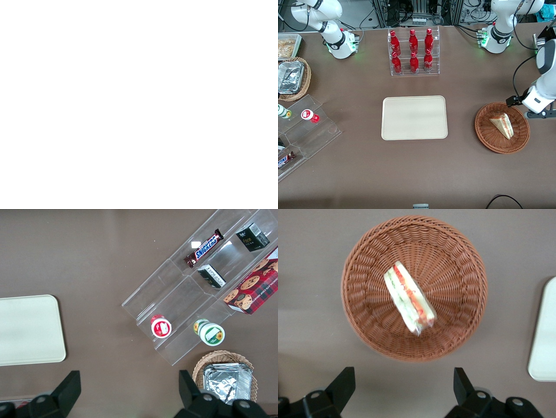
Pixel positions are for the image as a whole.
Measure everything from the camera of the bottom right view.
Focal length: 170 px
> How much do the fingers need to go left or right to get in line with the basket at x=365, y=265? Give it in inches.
left by 3.9 inches
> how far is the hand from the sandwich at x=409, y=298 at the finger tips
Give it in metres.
0.157 metres
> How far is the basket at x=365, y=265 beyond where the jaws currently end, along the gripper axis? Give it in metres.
0.213 metres
